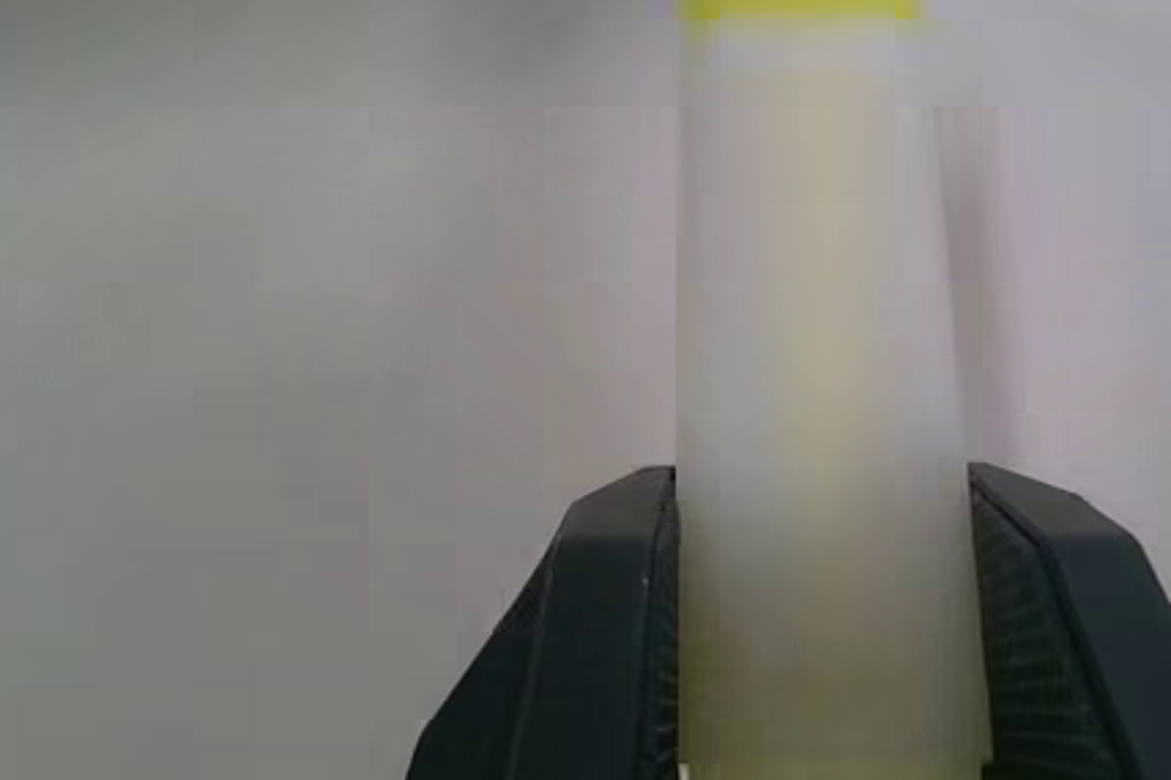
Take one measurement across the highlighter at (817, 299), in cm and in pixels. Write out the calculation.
Actual size ~ 2.3 cm
Endpoints: (679, 302), (947, 297)
Size in the image = sqrt((947 - 679)**2 + (302 - 297)**2) = 268 px
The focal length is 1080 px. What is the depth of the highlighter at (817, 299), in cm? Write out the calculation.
Distance = focal length * actual size / size in the image = 1080 * 2.3 / 268 = 9.3 cm
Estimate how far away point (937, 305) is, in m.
0.092
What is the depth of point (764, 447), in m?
0.087
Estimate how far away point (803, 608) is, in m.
0.081
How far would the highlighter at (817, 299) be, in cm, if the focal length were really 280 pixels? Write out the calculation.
Distance = focal length * actual size / size in the image = 280 * 2.3 / 268 = 2.4 cm
